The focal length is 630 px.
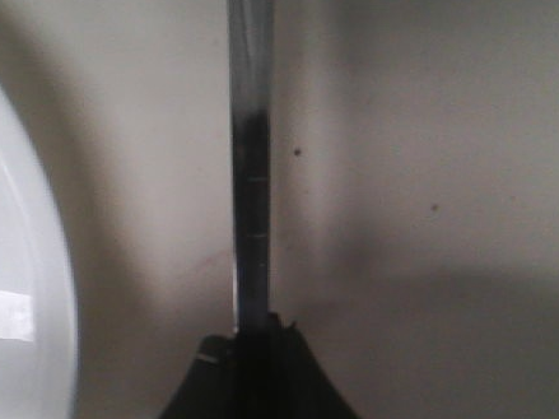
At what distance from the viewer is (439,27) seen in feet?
0.43

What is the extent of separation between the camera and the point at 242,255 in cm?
12.8

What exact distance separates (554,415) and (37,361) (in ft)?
0.35

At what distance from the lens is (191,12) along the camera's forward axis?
131mm

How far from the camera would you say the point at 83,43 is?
0.13 m

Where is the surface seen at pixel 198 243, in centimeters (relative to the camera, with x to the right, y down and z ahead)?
(-1.7, 0.7, 13.3)

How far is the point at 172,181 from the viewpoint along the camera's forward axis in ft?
0.43

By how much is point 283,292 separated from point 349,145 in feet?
0.11

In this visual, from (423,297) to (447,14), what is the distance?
5.9 centimetres

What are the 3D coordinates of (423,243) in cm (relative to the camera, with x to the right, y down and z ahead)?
(3.0, 0.7, 13.5)

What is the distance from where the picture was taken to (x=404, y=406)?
136 mm

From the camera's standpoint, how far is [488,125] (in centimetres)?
13.4

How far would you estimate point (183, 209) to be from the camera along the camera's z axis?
0.435 ft

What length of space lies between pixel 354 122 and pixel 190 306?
0.172 feet

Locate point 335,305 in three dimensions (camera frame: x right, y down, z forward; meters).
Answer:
(0.012, 0.020, 0.135)

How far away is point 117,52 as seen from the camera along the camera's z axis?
13.0 cm

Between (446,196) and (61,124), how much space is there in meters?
0.08

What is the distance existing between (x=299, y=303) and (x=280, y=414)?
0.165 ft
